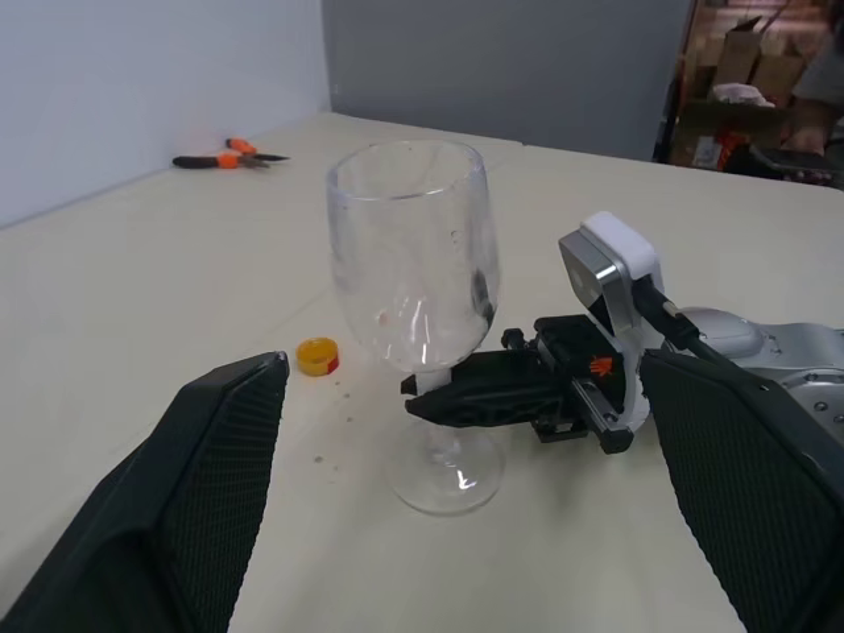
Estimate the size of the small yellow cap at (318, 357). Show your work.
Real size ≈ 2.9 cm
Edges: (296, 357), (338, 357)
Size in the image = 338 - 296 = 42 px
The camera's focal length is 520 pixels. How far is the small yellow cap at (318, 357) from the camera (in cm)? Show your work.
Distance from the camera = focal length * real size / size in the image = 520 * 2.9 / 42 = 35.9 cm
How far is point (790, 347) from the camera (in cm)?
26.2
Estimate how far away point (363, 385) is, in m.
0.352
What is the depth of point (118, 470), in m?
0.067
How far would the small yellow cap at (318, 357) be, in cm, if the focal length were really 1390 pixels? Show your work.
Distance from the camera = focal length * real size / size in the image = 1390 * 2.9 / 42 = 96.0 cm
